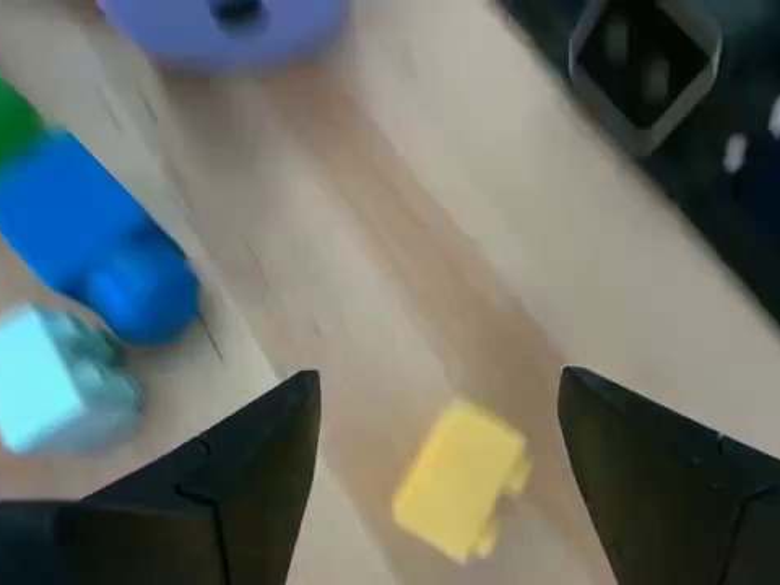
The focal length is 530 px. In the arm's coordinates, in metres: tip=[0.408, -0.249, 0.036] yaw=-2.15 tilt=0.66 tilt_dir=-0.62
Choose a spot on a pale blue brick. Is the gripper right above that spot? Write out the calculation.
Pale blue brick: pixel (43, 377)
Going straight down, the gripper lands at: (426, 412)
Gap right in the picture ≈ -0.095 m
Gap up in the picture ≈ 0.004 m
Picture right, in the arm's axes = (cos(yaw), sin(yaw)) = (cos(-2.15), sin(-2.15)) = (-0.547, -0.837)
Picture up, in the arm's axes = (-sin(yaw), cos(yaw)) = (0.837, -0.547)
Move = gap right × picture right + gap up × picture up = -0.095 × (-0.547, -0.837) + 0.004 × (0.837, -0.547) = (0.055, 0.077) m
Goal = tip + move = (0.408, -0.249) + (0.055, 0.077) = (0.463, -0.172) m
Length of the move = √(0.055² + 0.077²) = 0.095 m
Lined up (within 0.02 m)? 0.095 ≥ 0.02, so no
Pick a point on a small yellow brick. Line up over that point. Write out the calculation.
Small yellow brick: pixel (460, 476)
Going straight down, the gripper lands at: (426, 412)
Gap right in the picture ≈ 0.005 m
Gap up in the picture ≈ -0.018 m
Picture right, in the arm's axes = (cos(yaw), sin(yaw)) = (cos(-2.15), sin(-2.15)) = (-0.547, -0.837)
Picture up, in the arm's axes = (-sin(yaw), cos(yaw)) = (0.837, -0.547)
Move = gap right × picture right + gap up × picture up = 0.005 × (-0.547, -0.837) + (-0.018) × (0.837, -0.547) = (-0.018, 0.006) m
Goal = tip + move = (0.408, -0.249) + (-0.018, 0.006) = (0.390, -0.243) m
Length of the move = √((-0.018)² + 0.006²) = 0.019 m
Already lined up (within 0.02 m)? 0.019 < 0.02, so yes
